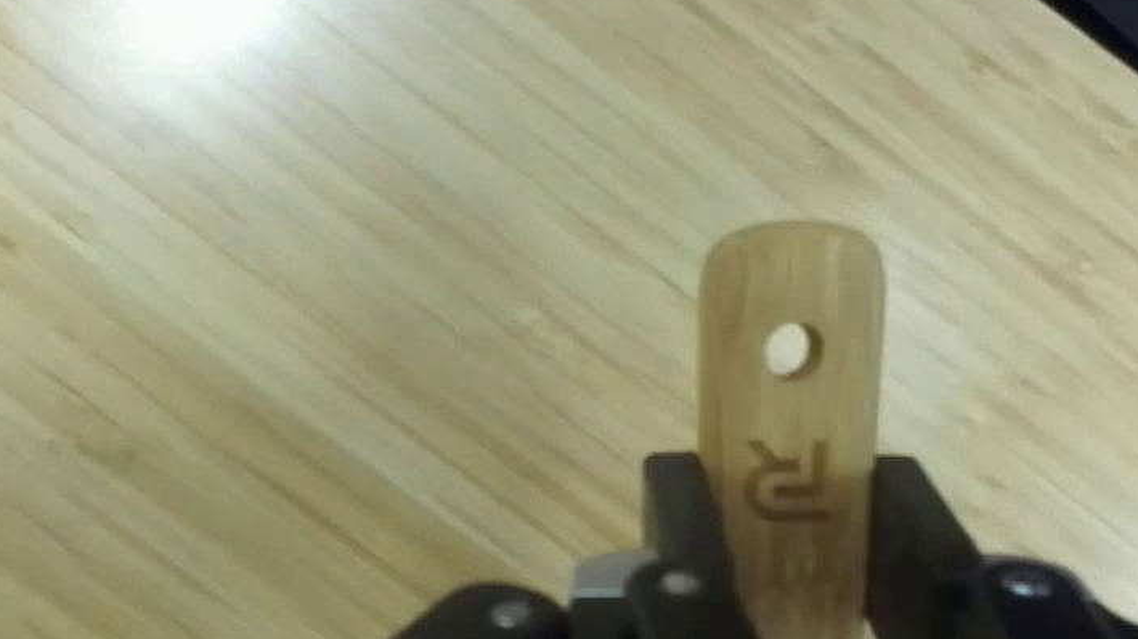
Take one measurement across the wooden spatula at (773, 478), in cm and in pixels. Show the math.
Real size: about 2.2 cm
Edges: (708, 476), (869, 483)
Size in pixels = sqrt((869 - 708)^2 + (483 - 476)^2) = 161 px
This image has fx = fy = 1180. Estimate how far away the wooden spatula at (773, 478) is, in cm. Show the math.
Distance from the camera = focal length * real size / size in pixels = 1180 * 2.2 / 161 = 16.1 cm
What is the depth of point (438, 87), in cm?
23.0
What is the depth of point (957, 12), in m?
0.239
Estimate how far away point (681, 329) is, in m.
0.232
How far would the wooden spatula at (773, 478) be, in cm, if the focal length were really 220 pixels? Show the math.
Distance from the camera = focal length * real size / size in pixels = 220 * 2.2 / 161 = 3.0 cm
